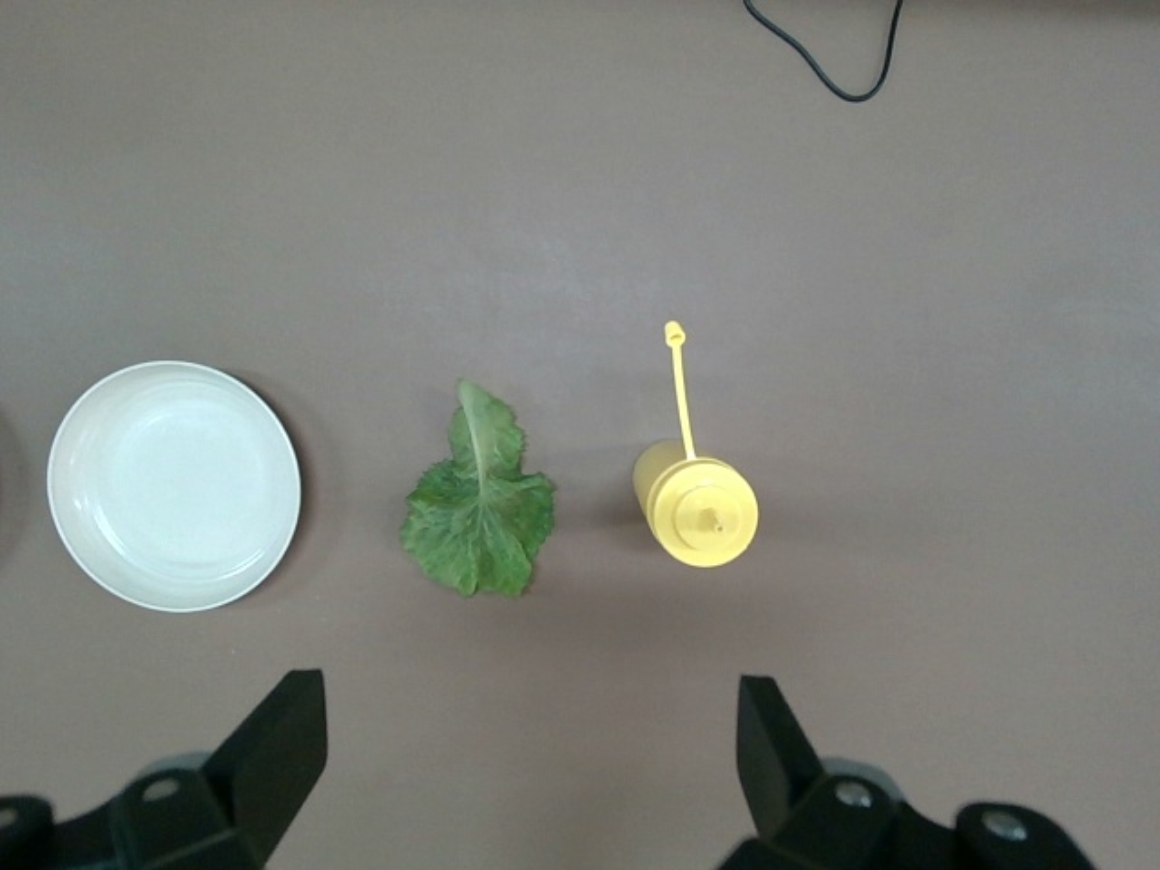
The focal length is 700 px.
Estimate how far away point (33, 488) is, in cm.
56.9
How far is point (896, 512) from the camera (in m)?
0.572
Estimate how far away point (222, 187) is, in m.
0.551
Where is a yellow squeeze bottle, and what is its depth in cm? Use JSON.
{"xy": [698, 506], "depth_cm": 40.3}
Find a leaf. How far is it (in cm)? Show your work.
Location: (481, 517)
Edge pixels: (448, 586), (518, 428)
Apparent size = sqrt((518 - 448)^2 + (586 - 428)^2) = 173 px
True size: about 13.9 cm
Distance = focal length * true size / apparent size = 700 * 13.9 / 173 = 56.2 cm
